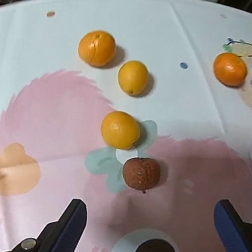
Please tell me the depth of the cartoon-printed tablecloth at (47,82) as seen from the camera. (in m) -> Maybe 0.197 metres.
Please determine how far apart the brown lychee at (141,172) and the cartoon-printed tablecloth at (47,82) are. (in m) -> Somewhere around 0.139 metres.
Set the gripper width for the brown lychee at (141,172): how wide is it? (in m) -> Around 0.033 metres across.
